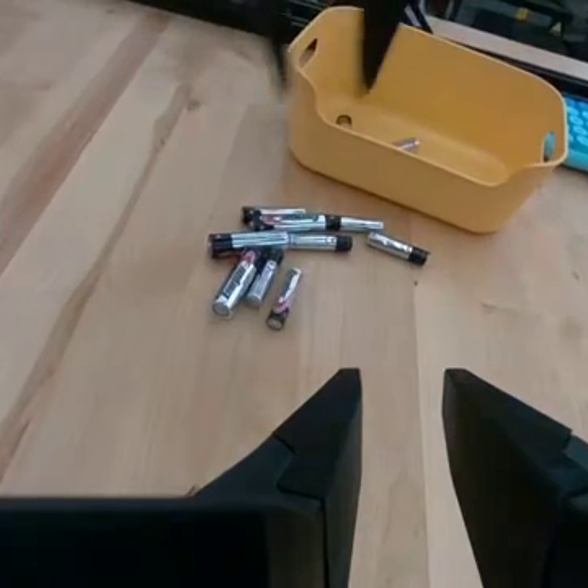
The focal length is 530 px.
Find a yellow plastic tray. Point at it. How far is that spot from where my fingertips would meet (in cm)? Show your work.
Where the fingertips would meet: at (405, 385), depth ≈ 10.9 cm
Yellow plastic tray: at (425, 121), depth ≈ 49.1 cm
Forward = object depth − fingertip depth = 49.1 − 10.9 = 38.2 cm
Right of the fingertips ≈ 5.6 cm
Down from the fingertips ≈ -18.1 cm
Total distance = √(forward² + right² + down²) = √(38.2² + 5.6² + (-18.1)²) = 42.6 cm
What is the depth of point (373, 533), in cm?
24.1
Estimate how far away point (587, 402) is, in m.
0.326
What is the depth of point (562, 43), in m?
2.087
